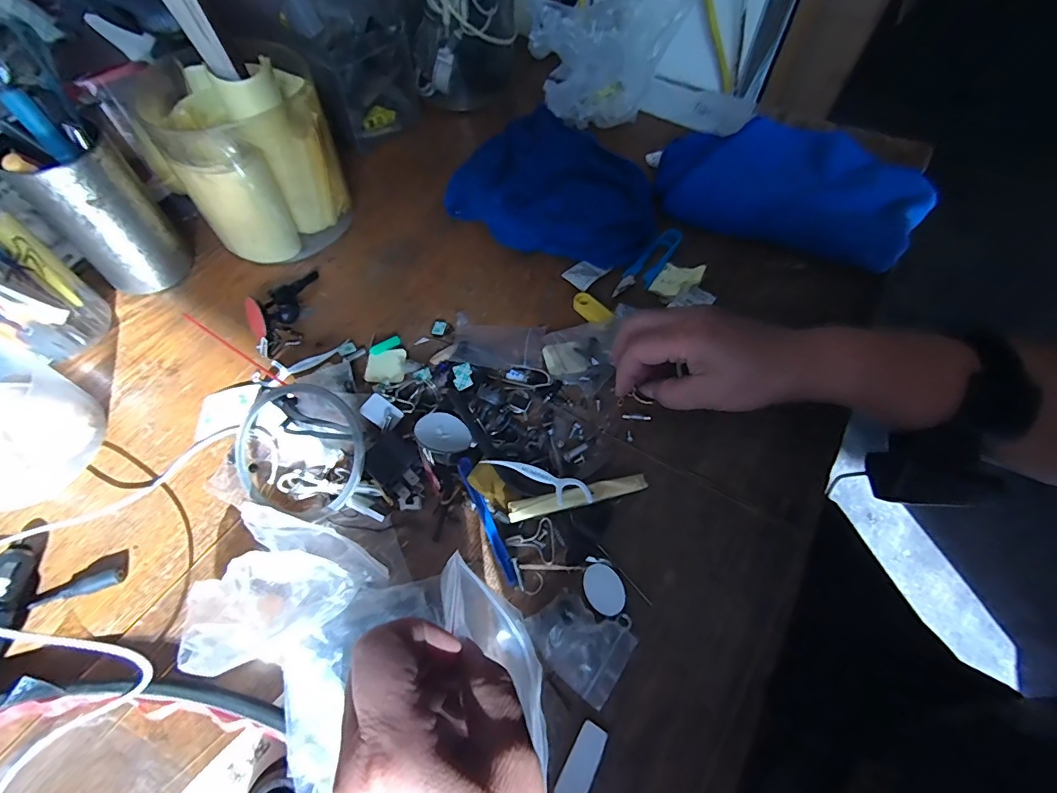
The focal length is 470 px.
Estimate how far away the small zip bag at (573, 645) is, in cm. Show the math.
Edges: (524, 620), (609, 698)
Actual size across the view ~ 6.3 cm
Size in pixels = sqrt((609 - 524)**2 + (698 - 620)**2) = 115 px
Distance from the camera = focal length * actual size / size in pixels = 470 * 6.3 / 115 = 25.7 cm
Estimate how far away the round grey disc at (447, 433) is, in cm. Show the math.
Edges: (413, 433), (471, 433)
Actual size across the view ~ 3.8 cm
Size in pixels = 471 - 413 = 58 px
Distance from the camera = focal length * actual size / size in pixels = 470 * 3.8 / 58 = 30.8 cm
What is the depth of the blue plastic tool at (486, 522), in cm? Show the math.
Edges: (460, 459), (517, 587)
Actual size across the view ~ 8.8 cm
Size in pixels = sqrt((517 - 460)**2 + (587 - 459)**2) = 140 px
Distance from the camera = focal length * actual size / size in pixels = 470 * 8.8 / 140 = 29.5 cm
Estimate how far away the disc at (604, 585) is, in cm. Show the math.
Edges: (604, 561), (604, 617)
Actual size across the view ~ 3.3 cm
Size in pixels = 617 - 561 = 56 px
Distance from the camera = focal length * actual size / size in pixels = 470 * 3.3 / 56 = 27.7 cm
